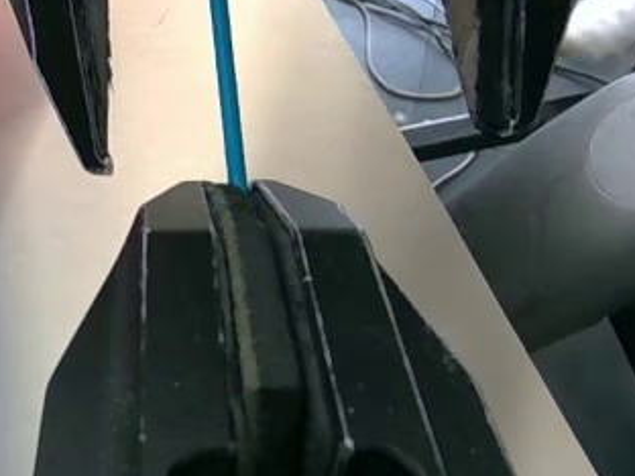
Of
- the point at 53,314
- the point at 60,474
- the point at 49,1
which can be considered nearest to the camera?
the point at 60,474

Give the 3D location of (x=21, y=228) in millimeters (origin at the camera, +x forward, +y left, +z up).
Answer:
(251, 96, 3)

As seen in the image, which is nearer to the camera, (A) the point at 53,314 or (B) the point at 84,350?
(B) the point at 84,350

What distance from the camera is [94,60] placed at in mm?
115

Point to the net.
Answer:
[226,70]

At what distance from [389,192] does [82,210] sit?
108 millimetres

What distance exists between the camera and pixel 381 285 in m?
0.069

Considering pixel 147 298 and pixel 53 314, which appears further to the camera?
pixel 53 314

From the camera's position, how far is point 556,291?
1.409 ft

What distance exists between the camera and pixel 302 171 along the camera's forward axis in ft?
0.942

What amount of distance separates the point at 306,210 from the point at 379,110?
239 mm

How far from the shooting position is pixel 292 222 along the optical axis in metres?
0.074

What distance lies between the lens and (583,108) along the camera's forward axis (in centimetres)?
41.0

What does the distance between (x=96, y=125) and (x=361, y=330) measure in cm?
7.4

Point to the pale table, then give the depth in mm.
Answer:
(51, 275), 244 mm

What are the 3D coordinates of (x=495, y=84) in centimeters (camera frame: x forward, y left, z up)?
(10.7, -2.2, 2.0)

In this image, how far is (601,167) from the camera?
392 millimetres

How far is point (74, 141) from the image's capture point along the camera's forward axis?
0.126m
